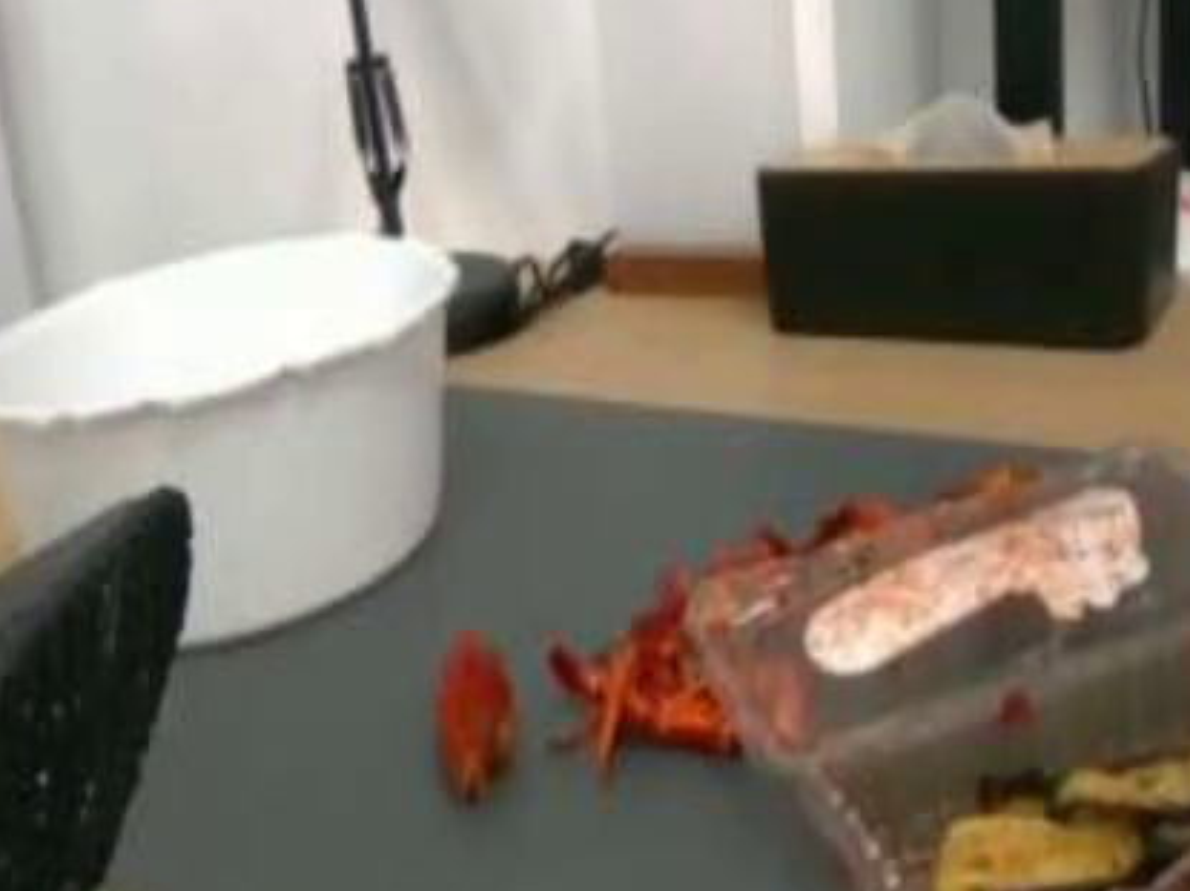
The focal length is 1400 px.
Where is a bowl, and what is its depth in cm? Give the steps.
Pixel: (245, 408)
Endpoints: (10, 506), (440, 383)
Apparent size = sqrt((440 - 10)^2 + (506 - 383)^2) = 447 px
True size ≈ 19.0 cm
Distance = focal length * true size / apparent size = 1400 * 19.0 / 447 = 59.5 cm
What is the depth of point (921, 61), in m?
1.094
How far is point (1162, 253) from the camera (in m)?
0.803
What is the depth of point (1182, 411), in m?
0.693
